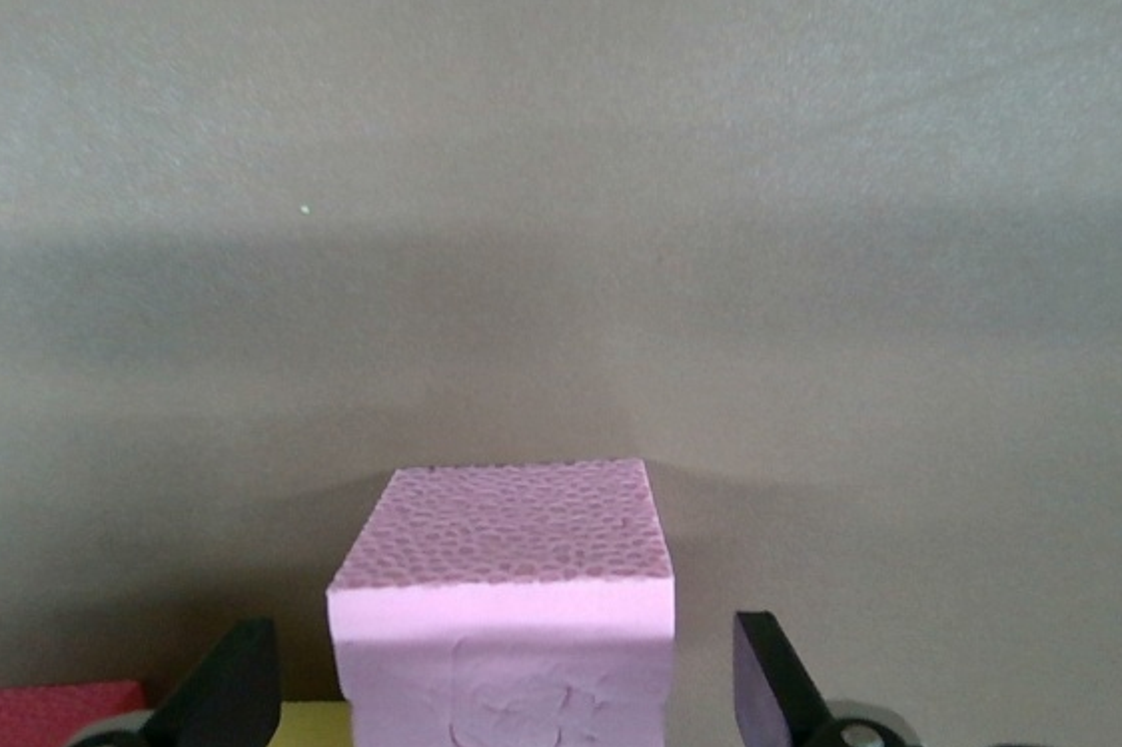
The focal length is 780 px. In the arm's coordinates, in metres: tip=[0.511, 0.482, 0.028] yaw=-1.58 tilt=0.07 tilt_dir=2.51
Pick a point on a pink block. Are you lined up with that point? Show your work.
Pink block: at (508, 636)
Where the gripper would land: (507, 628)
Error right in the image ≈ 0.005 m
Error up in the image ≈ 0.020 m
Image right, in the arm's axes = (cos(yaw), sin(yaw)) = (cos(-1.58), sin(-1.58)) = (-0.009, -1.000)
Image up, in the arm's axes = (-sin(yaw), cos(yaw)) = (1.000, -0.009)
Move = error right × image right + error up × image up = 0.005 × (-0.009, -1.000) + 0.020 × (1.000, -0.009) = (0.020, -0.005) m
Goal = tip + move = (0.511, 0.482) + (0.020, -0.005) = (0.531, 0.477) m
Distance to move = √(0.020² + (-0.005)²) = 0.021 m
Lined up (within 0.02 m)? 0.021 ≥ 0.02, so no
